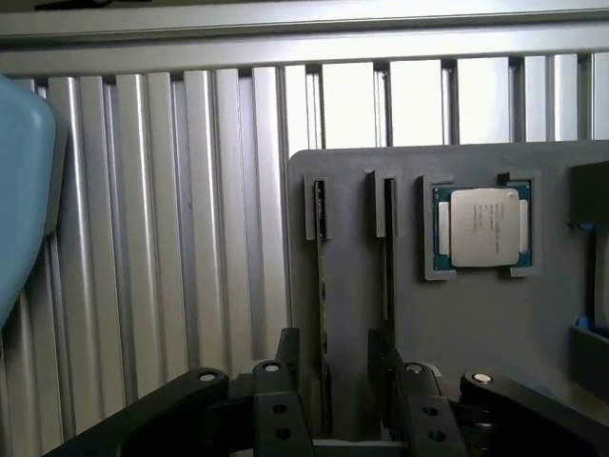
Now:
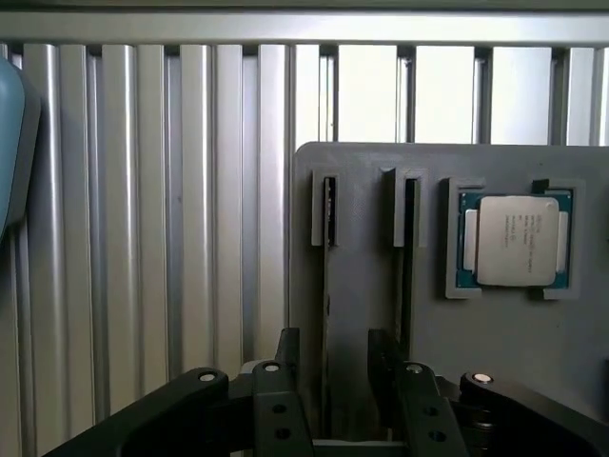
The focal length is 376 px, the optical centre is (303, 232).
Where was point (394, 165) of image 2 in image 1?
[374, 167]
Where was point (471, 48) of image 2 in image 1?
[438, 60]
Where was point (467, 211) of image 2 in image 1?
[440, 204]
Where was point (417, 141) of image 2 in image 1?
[394, 144]
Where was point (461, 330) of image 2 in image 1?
[442, 308]
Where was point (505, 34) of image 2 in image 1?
[467, 48]
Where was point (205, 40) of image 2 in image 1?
[205, 66]
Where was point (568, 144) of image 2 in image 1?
[527, 139]
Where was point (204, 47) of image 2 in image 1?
[204, 72]
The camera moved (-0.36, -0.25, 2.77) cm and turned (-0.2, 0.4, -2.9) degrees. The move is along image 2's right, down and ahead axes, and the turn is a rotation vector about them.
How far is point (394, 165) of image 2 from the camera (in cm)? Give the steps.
In image 1: (374, 167)
Lens distortion: small
With the camera's turn undone = (374, 167) rotated by (0.2, -0.4, 2.9) degrees = (375, 169)
Shift in x = 375 - 394 = -19 px
Pixels from centre = 375 - 303 = 72 px
Depth = (focal length * move right - pixels from centre * move ahead) / shift = (376 * (-0.36) - 72 * 2.77) / (-19) = (-135.36 - 199.44) / (-19) = -334.8 / (-19) = 17.6 cm
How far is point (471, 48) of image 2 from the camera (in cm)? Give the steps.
In image 1: (438, 60)
Lens distortion: small
With the camera's turn undone = (438, 60) rotated by (0.2, -0.4, 2.9) degrees = (444, 66)
Shift in x = 444 - 471 = -27 px
Pixels from centre = 444 - 303 = 141 px
Depth = (focal length * move right - pixels from centre * move ahead) / shift = (376 * (-0.36) - 141 * 2.77) / (-27) = (-135.36 - 390.57) / (-27) = -525.93 / (-27) = 19.5 cm
